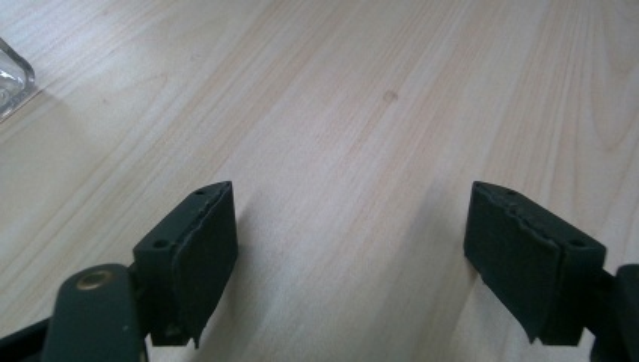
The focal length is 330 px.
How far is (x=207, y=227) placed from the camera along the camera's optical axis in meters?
0.074

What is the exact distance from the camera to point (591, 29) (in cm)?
15.3

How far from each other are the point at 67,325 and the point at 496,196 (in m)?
0.089

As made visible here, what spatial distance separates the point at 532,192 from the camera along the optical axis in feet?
0.375

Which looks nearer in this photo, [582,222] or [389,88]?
[582,222]

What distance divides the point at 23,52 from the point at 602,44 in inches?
10.16

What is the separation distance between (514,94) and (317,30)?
0.089 meters

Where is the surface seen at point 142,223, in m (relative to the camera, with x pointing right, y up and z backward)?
(-0.058, -0.014, -0.107)

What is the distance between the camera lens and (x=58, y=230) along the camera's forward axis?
0.106 metres

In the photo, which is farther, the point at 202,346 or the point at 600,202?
the point at 600,202

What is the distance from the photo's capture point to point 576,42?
0.149 m

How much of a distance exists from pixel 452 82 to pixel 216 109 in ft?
0.320

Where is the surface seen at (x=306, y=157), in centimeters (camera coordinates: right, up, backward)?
(-0.5, 0.9, -11.9)

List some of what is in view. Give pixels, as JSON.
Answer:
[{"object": "rack", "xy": [12, 80]}]

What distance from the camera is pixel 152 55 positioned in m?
0.141

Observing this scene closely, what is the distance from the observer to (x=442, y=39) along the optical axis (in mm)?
147

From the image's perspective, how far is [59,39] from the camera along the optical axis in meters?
0.145
